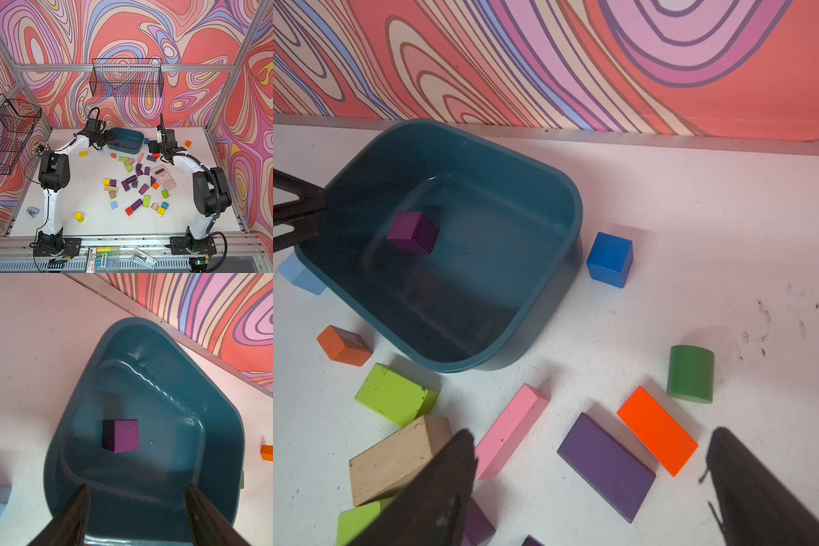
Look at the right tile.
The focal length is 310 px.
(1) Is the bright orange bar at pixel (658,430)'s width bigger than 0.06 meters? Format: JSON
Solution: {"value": false}
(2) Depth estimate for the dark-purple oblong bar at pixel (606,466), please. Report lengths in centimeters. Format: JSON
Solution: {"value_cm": 20.5}
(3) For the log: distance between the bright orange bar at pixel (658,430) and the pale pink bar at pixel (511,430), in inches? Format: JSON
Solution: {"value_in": 4.0}
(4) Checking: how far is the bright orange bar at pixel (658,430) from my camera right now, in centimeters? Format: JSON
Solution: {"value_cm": 20.7}
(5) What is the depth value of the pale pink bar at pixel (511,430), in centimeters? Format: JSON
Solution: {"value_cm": 21.0}
